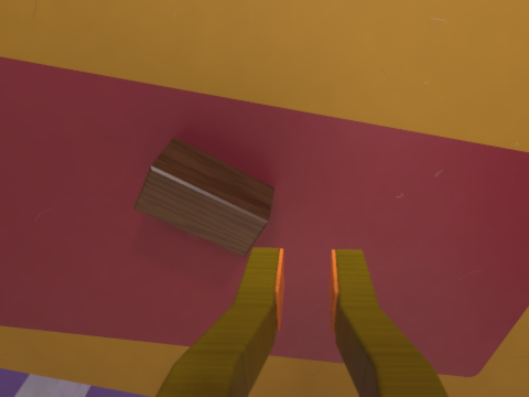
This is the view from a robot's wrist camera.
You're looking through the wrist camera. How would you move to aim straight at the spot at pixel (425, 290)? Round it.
10 centimetres right and 15 centimetres down should do it.

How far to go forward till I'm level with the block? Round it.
The block: 9 centimetres.

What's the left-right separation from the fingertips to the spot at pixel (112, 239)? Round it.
That's 16 centimetres left.

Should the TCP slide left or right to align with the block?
left

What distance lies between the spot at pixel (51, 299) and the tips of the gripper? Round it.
32 centimetres from the fingertips.

